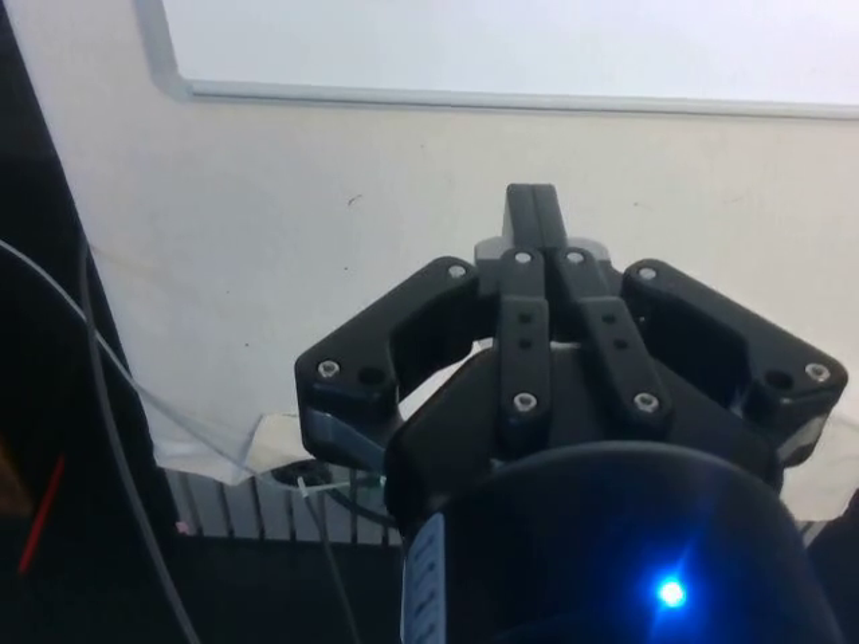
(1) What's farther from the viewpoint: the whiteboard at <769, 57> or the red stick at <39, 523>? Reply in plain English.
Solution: I'd go with the red stick.
